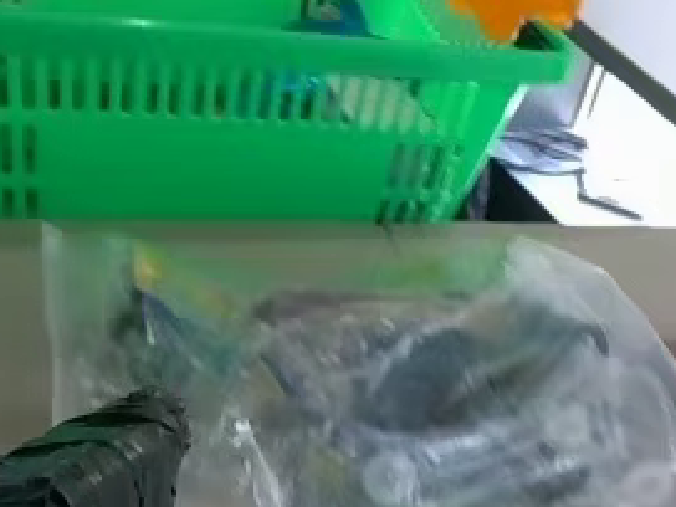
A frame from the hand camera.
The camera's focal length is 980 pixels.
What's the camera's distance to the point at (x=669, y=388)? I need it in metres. 0.404
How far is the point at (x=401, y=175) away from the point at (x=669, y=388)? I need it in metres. 0.238
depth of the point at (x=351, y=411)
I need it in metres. 0.363
